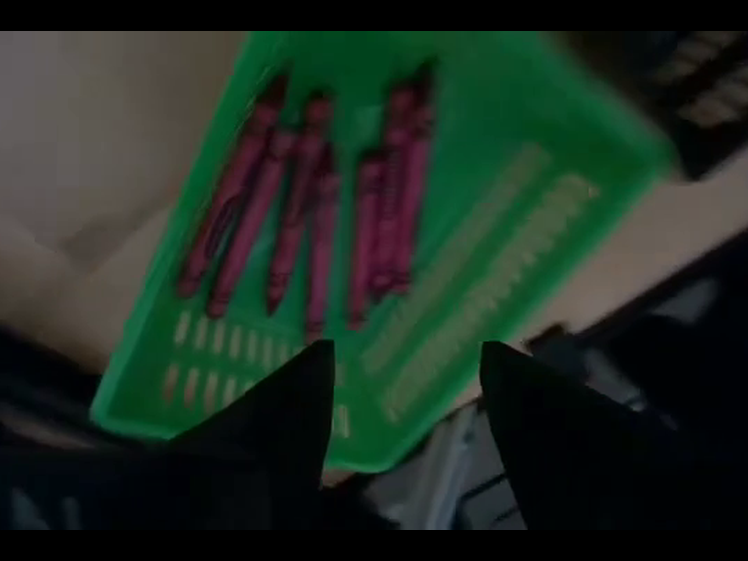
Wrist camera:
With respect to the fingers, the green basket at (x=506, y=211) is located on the right.
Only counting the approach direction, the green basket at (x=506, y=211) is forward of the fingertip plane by 7 cm.
